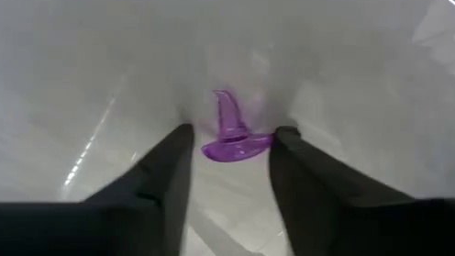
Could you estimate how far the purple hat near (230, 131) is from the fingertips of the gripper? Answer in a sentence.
The gap is 9 mm.

